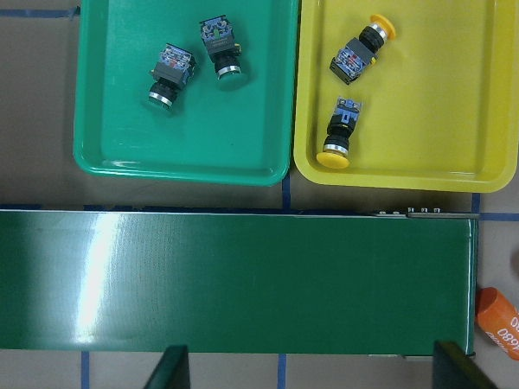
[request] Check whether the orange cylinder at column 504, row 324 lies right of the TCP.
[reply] Yes
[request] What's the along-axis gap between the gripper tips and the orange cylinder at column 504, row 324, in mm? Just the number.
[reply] 309
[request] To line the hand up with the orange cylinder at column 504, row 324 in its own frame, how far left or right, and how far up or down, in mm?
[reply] 257 right and 117 down
